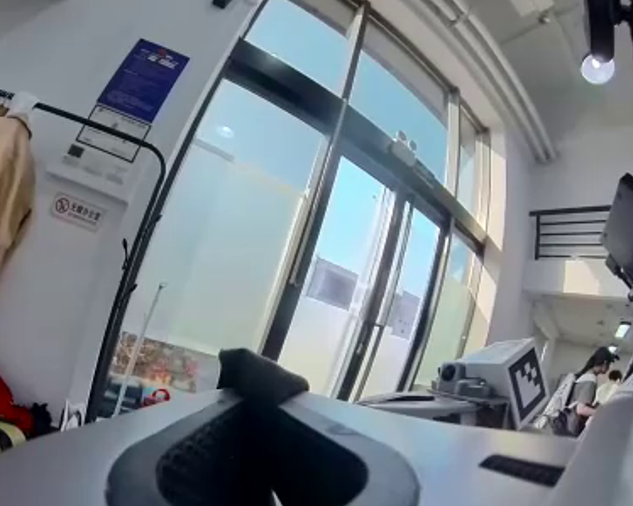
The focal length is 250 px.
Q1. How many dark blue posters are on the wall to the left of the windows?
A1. One

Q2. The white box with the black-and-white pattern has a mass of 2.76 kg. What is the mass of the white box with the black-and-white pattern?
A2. 2.76 kg

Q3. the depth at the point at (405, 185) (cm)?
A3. Approximately 257 centimeters

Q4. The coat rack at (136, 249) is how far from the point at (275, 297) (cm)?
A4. Approximately 110 centimeters

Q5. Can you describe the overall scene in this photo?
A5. This is a tilted view of a bright, white-walled indoor space with tall, dark-framed windows and glass doors. A garment hangs on a black rack at the left, while a pale table with a dark gripper fills the foreground. At the right, people stand in the background near a box with a black-and-white square pattern.

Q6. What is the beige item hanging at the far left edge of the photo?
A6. It is a piece of clothing that looks like a coat or jacket.

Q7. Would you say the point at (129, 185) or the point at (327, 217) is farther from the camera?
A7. The point at (327, 217)

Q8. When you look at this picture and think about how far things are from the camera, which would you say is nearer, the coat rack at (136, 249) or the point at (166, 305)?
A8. The coat rack at (136, 249)

